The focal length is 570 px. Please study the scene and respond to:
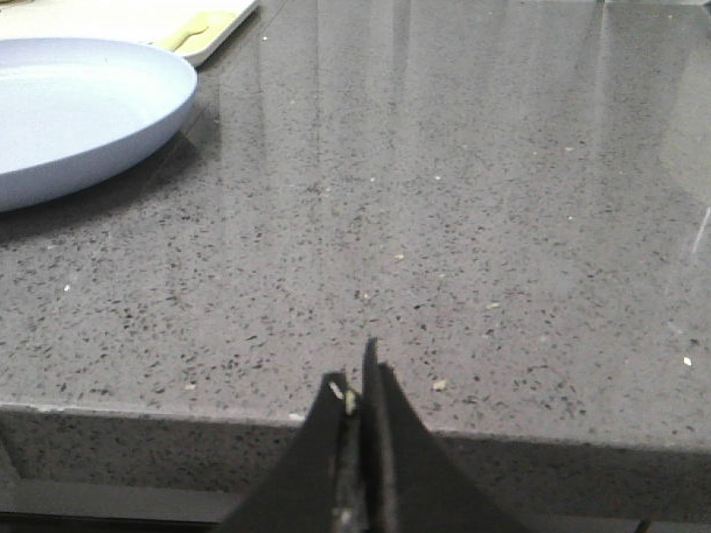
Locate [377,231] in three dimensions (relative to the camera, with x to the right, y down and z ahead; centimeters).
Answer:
(1.0, -1.6, 25.9)

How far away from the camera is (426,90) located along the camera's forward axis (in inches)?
16.31

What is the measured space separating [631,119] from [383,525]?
1.224ft

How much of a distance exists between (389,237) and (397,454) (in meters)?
0.177

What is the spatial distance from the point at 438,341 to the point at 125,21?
1.656 ft

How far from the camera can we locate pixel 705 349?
0.659 feet

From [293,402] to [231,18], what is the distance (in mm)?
462

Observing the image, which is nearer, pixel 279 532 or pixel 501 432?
pixel 279 532

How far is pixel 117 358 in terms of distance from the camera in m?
0.191

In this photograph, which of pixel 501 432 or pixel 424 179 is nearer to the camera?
pixel 501 432

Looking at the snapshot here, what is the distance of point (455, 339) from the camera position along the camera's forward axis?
201 mm

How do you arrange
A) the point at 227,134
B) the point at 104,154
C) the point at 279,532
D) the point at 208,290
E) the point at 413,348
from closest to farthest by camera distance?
the point at 279,532, the point at 413,348, the point at 208,290, the point at 104,154, the point at 227,134

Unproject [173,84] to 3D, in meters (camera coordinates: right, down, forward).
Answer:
(-0.111, -0.111, 0.350)

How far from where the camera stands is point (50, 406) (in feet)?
0.573

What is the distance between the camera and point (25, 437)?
178 mm

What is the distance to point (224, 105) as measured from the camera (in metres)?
0.384

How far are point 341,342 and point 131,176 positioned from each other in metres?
0.165

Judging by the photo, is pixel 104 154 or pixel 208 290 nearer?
pixel 208 290

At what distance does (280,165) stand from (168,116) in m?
0.062

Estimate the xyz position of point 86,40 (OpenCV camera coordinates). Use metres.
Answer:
(-0.184, -0.155, 0.393)

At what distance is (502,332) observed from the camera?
0.205 m

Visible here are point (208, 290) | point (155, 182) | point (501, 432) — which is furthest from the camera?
point (155, 182)

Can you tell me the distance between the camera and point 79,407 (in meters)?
0.175
